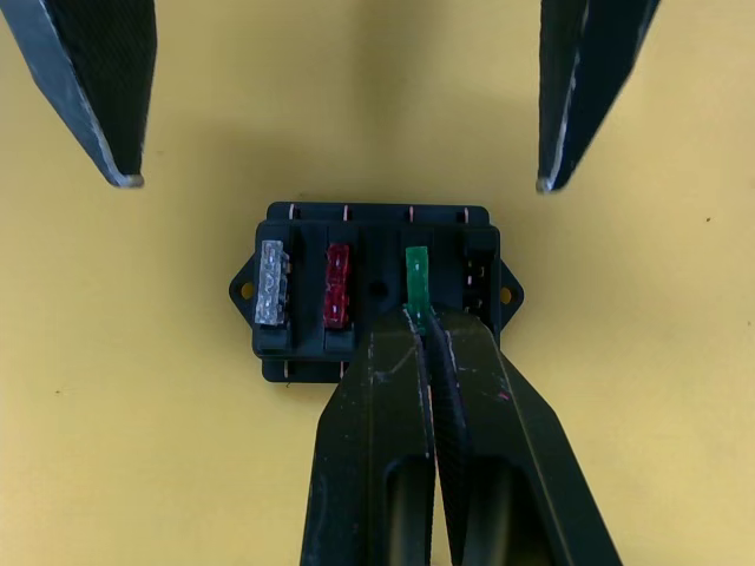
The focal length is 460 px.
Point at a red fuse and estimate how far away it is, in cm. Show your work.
Location: (336, 287)
Opposite edges: (335, 329), (339, 243)
Size in pixels = √((339 - 335)² + (329 - 243)²) = 86 px
Actual size ≈ 2.2 cm
Distance from the camera = focal length · actual size / size in pixels = 460 · 2.2 / 86 = 11.8 cm
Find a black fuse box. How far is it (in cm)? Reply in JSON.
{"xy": [359, 309], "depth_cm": 12.0}
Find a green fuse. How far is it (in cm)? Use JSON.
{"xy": [418, 274], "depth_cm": 11.0}
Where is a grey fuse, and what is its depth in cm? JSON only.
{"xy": [271, 284], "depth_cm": 11.5}
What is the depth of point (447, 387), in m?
0.067
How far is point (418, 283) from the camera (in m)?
0.108
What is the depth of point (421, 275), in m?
0.109
